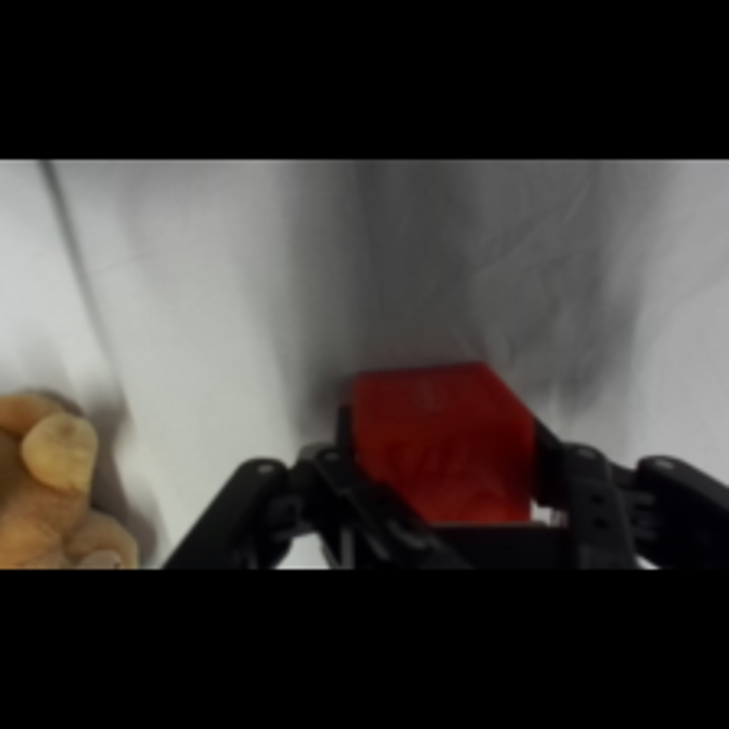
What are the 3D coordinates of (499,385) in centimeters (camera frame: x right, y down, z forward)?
(4.6, 0.6, 13.6)

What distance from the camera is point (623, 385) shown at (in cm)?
16.2

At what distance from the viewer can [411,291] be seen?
6.07 inches

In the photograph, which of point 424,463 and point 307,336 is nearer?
point 424,463

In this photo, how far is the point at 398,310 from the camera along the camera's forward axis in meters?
0.157

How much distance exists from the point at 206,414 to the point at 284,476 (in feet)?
0.274

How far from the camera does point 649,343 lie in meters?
0.157

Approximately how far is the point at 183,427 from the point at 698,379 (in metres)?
0.219

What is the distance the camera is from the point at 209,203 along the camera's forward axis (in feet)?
0.485

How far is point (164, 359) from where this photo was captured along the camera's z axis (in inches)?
6.60

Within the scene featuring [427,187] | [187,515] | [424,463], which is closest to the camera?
[424,463]

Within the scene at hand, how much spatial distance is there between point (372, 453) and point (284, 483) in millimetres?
26

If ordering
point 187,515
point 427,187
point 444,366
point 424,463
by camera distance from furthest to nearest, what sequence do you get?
point 187,515 → point 444,366 → point 427,187 → point 424,463

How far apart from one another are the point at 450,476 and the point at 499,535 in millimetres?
35

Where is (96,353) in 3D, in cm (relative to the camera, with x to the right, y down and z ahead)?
(-11.5, -0.7, 16.8)

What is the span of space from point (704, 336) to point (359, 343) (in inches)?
5.36

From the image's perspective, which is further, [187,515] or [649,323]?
[187,515]

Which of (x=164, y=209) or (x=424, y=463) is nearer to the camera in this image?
(x=424, y=463)

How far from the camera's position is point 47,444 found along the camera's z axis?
0.484ft

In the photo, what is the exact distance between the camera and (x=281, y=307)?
159mm

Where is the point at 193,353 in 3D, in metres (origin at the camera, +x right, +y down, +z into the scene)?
(-0.073, -0.007, 0.166)

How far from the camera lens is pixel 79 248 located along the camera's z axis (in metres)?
0.155

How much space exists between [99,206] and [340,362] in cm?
11.0
